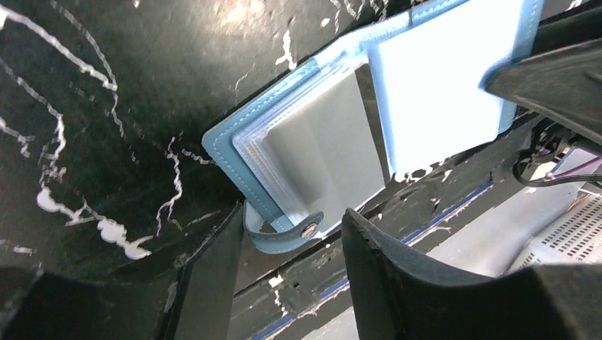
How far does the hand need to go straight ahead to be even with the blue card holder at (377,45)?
approx. 4.0 centimeters
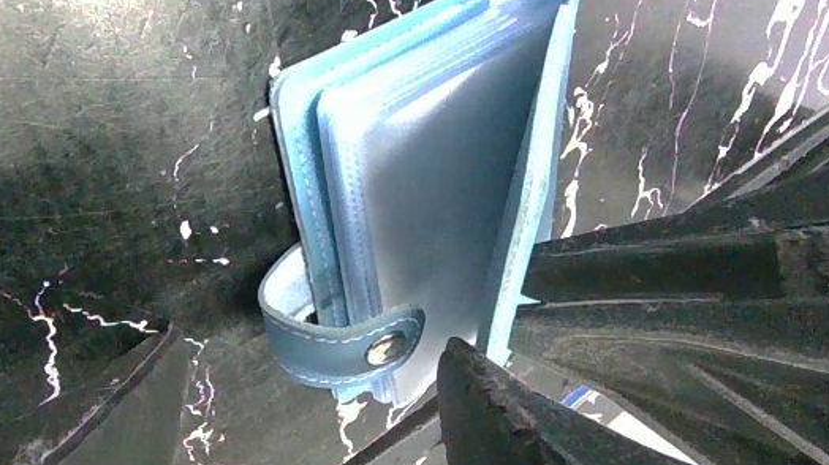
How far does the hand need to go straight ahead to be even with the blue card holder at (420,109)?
approx. 3.7 centimeters
